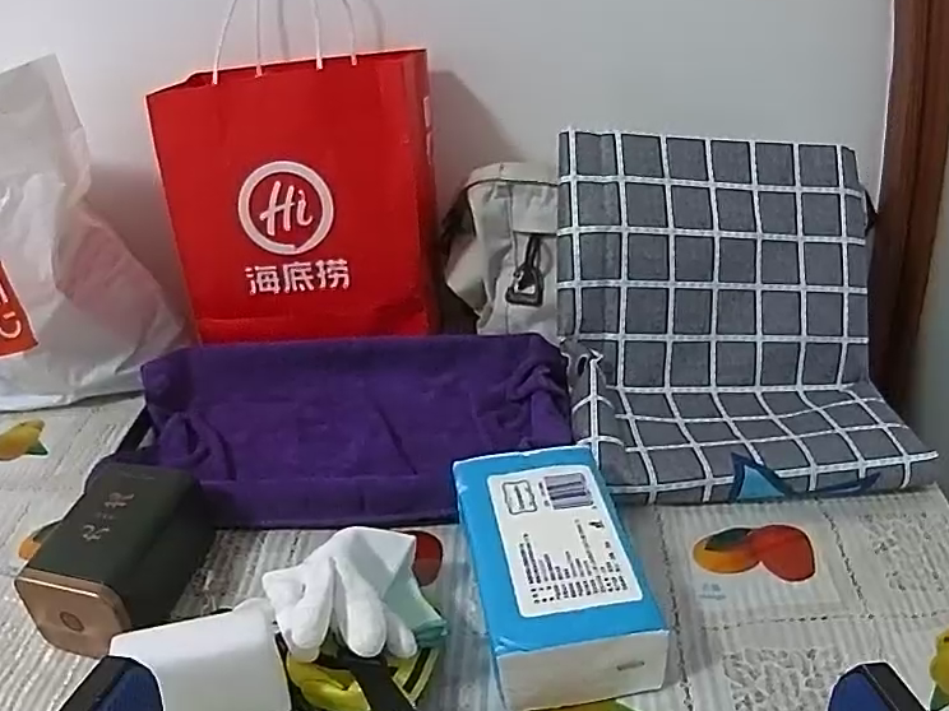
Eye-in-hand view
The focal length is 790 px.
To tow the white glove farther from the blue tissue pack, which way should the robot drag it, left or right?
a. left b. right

a.

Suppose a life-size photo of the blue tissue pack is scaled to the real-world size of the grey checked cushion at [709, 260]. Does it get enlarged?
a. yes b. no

a.

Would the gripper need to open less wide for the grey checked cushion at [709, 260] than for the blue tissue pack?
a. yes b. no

b.

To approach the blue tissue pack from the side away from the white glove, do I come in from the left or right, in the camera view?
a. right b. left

a.

